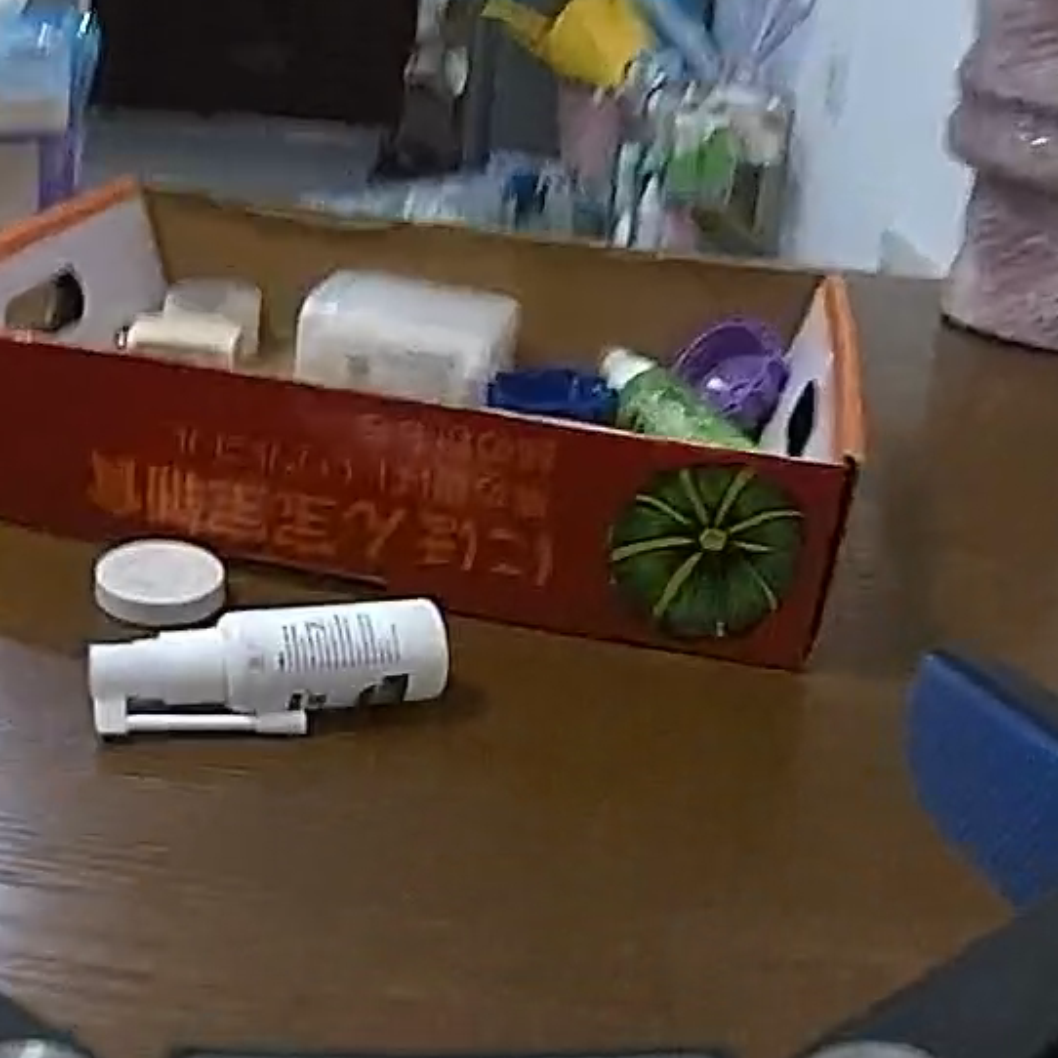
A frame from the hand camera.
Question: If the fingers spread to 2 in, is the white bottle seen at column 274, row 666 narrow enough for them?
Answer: yep

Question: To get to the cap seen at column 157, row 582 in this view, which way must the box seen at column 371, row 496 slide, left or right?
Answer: left

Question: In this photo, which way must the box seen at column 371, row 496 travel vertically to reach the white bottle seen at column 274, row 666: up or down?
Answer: down

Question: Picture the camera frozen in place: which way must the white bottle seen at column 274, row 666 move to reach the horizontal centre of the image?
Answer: right

